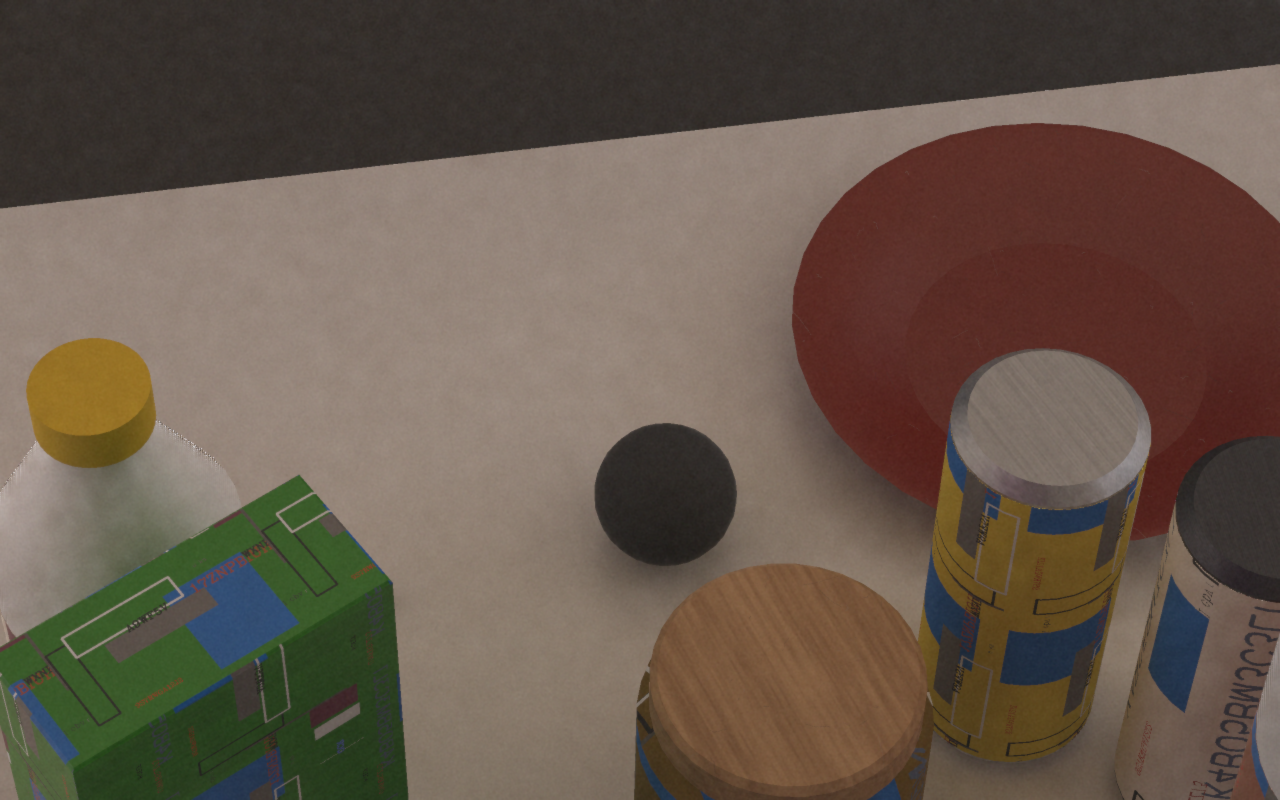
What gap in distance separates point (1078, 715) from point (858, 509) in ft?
0.344

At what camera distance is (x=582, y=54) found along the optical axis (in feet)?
5.264

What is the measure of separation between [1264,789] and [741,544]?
25.5 cm

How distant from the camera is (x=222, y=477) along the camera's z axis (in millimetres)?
865

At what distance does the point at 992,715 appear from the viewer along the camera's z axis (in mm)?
957

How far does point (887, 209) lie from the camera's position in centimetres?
108.9

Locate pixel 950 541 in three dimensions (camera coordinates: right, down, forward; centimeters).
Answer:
(8.4, 3.8, 91.5)

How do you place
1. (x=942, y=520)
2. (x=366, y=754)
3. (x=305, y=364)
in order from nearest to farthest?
(x=366, y=754) < (x=942, y=520) < (x=305, y=364)

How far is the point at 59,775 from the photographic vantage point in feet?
2.557

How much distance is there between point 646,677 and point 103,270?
27.9 centimetres

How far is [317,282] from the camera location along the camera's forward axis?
108.8cm

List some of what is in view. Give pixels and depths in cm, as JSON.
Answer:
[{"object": "ball", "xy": [665, 494], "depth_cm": 99.0}, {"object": "plate", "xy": [1037, 275], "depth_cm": 108.9}]

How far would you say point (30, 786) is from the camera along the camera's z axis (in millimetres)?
815

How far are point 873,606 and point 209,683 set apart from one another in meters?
0.201

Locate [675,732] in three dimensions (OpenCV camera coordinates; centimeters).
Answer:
(0.9, 8.6, 87.5)

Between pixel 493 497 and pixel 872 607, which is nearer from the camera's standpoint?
pixel 872 607

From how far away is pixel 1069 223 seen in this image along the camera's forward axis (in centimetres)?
109.9

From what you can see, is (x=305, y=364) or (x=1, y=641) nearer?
(x=1, y=641)
